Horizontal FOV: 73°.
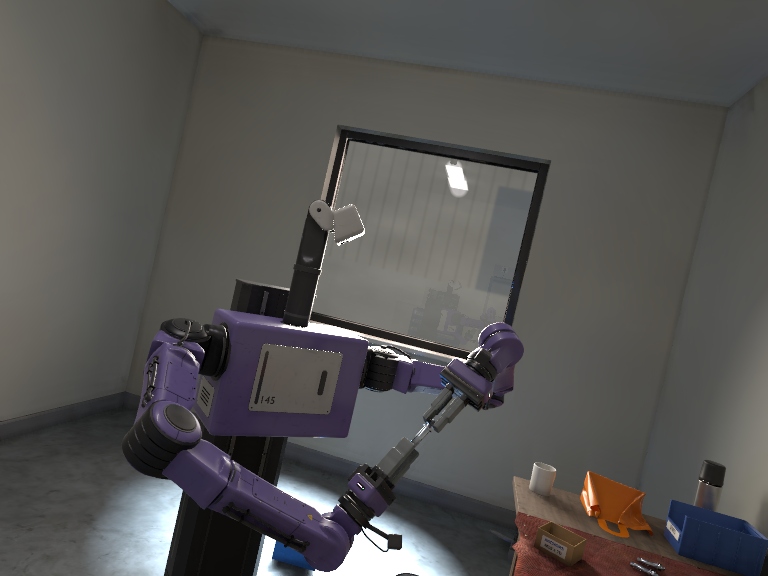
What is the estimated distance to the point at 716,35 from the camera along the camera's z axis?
2225mm

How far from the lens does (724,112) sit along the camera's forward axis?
2838 mm

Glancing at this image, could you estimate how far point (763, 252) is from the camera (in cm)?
209.6

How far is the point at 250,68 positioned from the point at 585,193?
229.3 cm

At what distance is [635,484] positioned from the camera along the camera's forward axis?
2.87m

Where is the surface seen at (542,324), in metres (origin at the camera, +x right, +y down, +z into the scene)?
(0.925, 0.213, 2.999)

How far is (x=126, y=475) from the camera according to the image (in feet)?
8.48

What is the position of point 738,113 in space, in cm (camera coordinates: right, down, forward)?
(185.0, -91.1, 268.2)

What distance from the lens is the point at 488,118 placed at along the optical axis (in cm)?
309.6

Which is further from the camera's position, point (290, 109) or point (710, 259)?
point (290, 109)

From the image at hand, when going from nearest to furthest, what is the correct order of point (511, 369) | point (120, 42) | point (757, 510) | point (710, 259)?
point (511, 369), point (757, 510), point (710, 259), point (120, 42)

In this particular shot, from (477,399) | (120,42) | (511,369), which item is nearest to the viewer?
(477,399)

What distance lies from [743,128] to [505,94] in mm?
1240

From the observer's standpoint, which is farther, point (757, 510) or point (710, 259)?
point (710, 259)

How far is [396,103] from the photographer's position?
126.52 inches

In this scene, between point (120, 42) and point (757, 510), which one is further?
point (120, 42)

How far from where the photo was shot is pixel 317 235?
1.19 meters

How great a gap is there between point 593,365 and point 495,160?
4.426 ft

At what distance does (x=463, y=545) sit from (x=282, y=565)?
3.286 ft

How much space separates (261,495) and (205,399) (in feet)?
1.19

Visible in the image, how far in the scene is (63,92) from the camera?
100.94 inches

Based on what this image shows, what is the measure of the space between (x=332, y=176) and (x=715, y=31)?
84.42 inches

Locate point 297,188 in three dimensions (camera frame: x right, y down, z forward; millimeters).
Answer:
(-560, -645, 3330)
